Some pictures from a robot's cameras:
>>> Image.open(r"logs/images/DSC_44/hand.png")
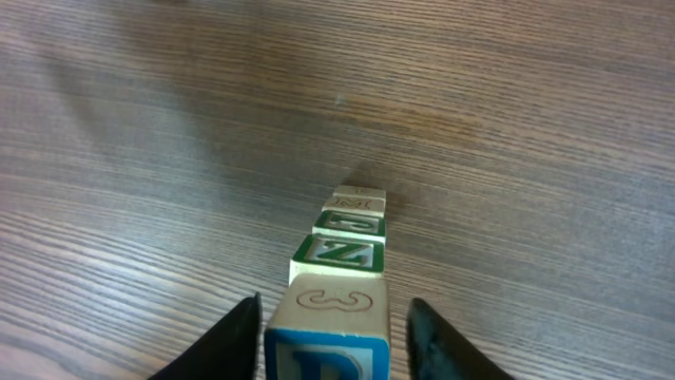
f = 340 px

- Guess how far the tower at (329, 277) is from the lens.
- 0.106 m
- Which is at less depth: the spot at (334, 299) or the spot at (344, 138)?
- the spot at (334, 299)
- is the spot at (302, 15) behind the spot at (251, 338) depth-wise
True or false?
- true
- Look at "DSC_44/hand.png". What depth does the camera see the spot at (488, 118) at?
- 0.204 m
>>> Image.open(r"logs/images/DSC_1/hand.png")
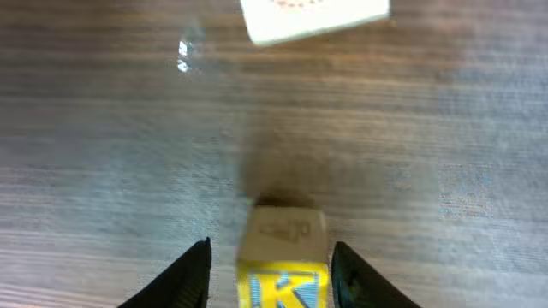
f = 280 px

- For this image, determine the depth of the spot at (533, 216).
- 0.105 m
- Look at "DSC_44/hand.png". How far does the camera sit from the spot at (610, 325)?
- 0.215 m
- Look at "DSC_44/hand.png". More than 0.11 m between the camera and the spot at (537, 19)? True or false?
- true
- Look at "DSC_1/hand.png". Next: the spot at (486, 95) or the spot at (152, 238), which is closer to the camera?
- the spot at (486, 95)
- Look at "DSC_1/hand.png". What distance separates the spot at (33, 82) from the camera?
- 0.104 m
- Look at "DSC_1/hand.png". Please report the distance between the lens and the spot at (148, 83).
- 0.100 m
